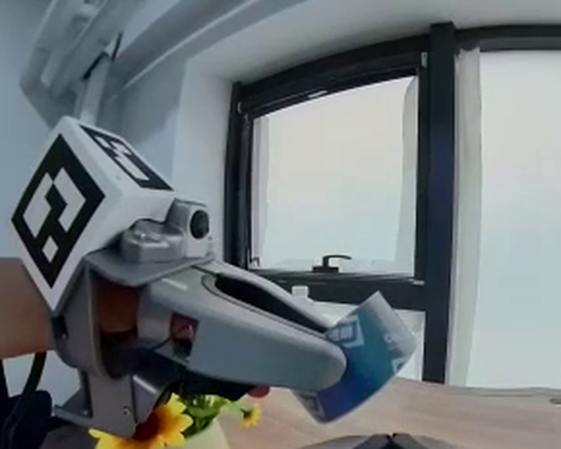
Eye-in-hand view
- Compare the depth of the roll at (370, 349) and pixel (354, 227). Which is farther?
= pixel (354, 227)
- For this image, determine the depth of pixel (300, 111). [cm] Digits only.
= 122.7
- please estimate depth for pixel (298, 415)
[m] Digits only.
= 0.450
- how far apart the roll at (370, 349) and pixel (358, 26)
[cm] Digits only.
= 108.5
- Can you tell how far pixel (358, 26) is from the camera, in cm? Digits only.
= 91.3
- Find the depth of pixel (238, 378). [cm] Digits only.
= 12.6
